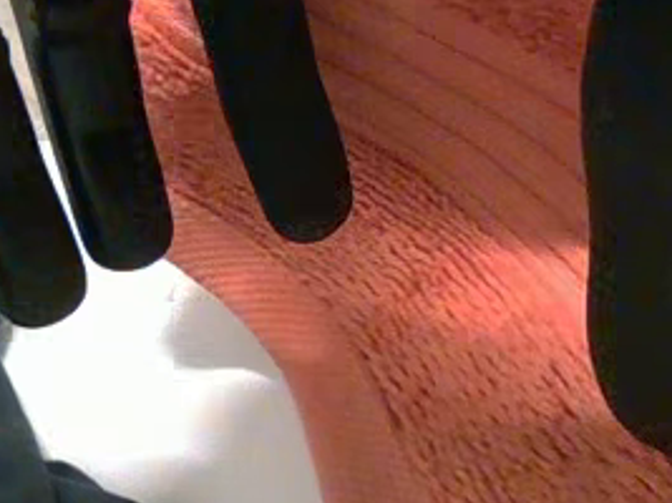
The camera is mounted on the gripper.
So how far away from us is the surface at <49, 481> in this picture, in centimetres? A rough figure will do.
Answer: 18 centimetres
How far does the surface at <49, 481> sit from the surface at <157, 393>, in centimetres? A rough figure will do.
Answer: 4 centimetres
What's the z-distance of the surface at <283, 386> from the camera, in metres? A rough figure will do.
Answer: 0.19 metres
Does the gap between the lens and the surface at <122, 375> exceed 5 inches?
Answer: yes
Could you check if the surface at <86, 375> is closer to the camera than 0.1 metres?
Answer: no
